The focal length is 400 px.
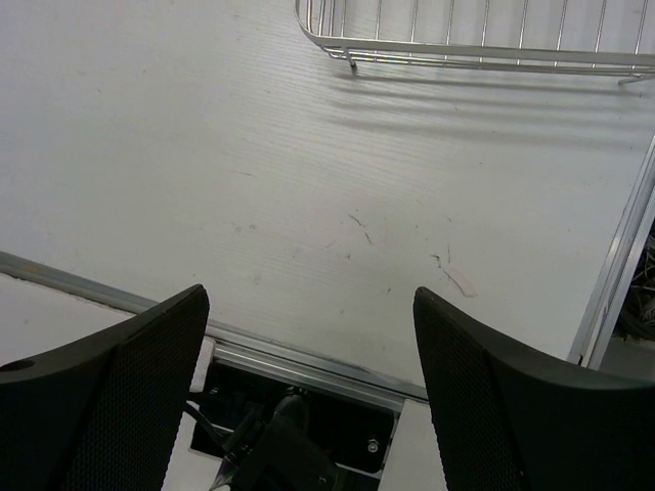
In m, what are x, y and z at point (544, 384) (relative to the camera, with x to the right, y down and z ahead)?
(0.034, 0.021, 0.062)

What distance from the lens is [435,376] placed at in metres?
0.118

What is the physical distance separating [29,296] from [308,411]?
332mm

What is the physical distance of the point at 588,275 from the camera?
0.367 m

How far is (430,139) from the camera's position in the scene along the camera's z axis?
0.370 metres

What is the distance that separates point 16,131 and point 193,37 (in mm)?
218

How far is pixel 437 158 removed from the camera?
14.60 inches

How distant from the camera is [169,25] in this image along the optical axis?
1.269ft

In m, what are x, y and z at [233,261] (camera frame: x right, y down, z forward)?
(-0.095, 0.010, 0.407)

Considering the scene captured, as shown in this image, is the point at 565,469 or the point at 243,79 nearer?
the point at 565,469

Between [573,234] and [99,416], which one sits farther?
[573,234]

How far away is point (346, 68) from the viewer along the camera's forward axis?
37.2 centimetres

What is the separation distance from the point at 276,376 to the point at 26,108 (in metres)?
0.384

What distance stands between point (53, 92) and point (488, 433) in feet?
1.636

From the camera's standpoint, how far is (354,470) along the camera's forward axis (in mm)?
413

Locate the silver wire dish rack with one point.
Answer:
(471, 46)

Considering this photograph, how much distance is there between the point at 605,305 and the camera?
369 millimetres
